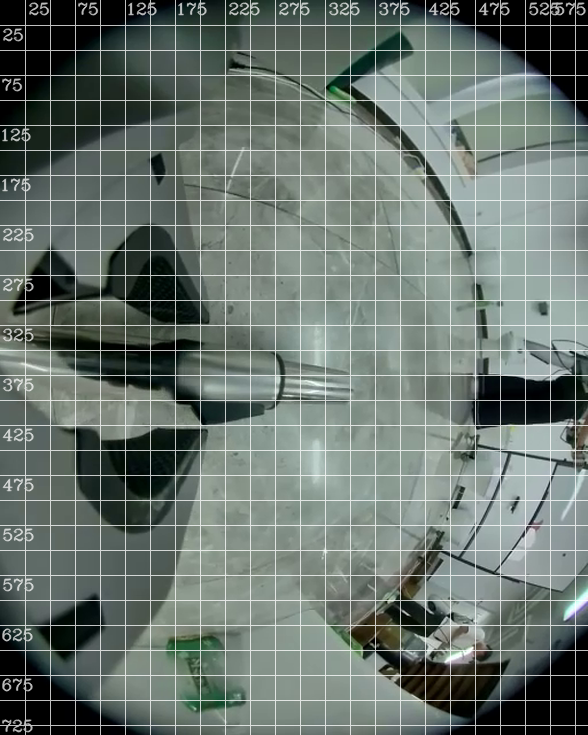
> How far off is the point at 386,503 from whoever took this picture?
30.0 cm
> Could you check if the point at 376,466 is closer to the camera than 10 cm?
No
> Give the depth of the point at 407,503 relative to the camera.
35.7 cm
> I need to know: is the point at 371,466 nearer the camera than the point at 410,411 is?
Yes
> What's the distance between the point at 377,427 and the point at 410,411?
11.7 cm
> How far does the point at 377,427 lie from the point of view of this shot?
26.9 cm
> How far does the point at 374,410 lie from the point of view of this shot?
26.5 cm
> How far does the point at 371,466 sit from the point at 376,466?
1.5 cm
